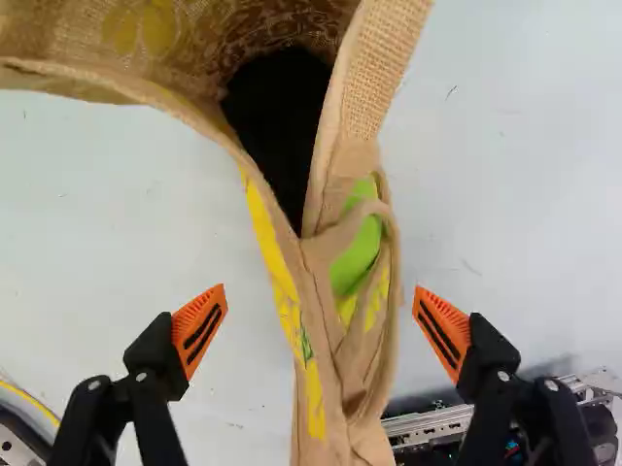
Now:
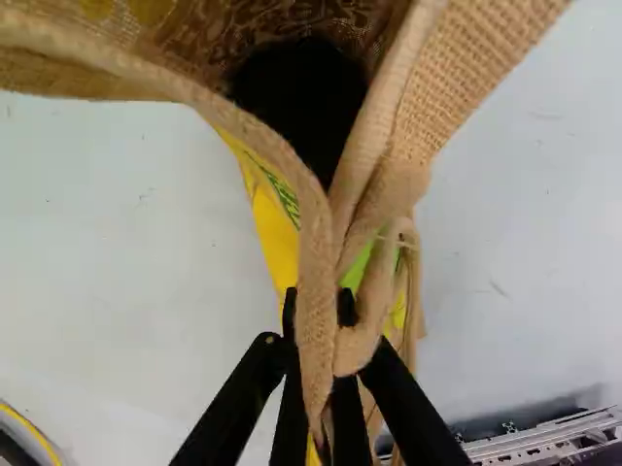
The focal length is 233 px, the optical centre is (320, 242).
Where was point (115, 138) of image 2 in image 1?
[125, 137]
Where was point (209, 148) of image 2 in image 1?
[209, 144]
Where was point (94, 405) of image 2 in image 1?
hidden
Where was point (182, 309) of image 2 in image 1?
[188, 291]
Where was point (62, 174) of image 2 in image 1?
[77, 170]
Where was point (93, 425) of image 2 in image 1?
hidden
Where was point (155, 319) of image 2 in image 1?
[163, 302]
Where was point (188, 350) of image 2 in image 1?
hidden
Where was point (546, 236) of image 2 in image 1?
[511, 218]
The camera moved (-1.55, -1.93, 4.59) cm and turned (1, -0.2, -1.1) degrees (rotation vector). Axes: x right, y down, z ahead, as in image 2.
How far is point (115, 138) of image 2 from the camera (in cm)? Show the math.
Same point in image 1: (125, 137)
Lens distortion: small
Without the rotation = (125, 137) rotated by (-1, 0.2, 1.1) degrees = (130, 138)
Parallax in x = 130 - 115 = 15 px
Pixels from centre = 130 - 320 = -190 px
Depth = (focal length · move right - pixels from centre · move ahead) / parallax = (233 · (-1.55) - (-190) · 4.59) / 15 = (-361.15 - (-872.1)) / 15 = 510.95 / 15 = 34.1 cm
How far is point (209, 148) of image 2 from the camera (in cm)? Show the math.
Same point in image 1: (209, 144)
Lens distortion: small
Without the rotation = (209, 144) rotated by (-1, 0.2, 1.1) degrees = (213, 147)
Parallax in x = 213 - 209 = 4 px, too small to triangulate
Depth ≈ 33.5 cm
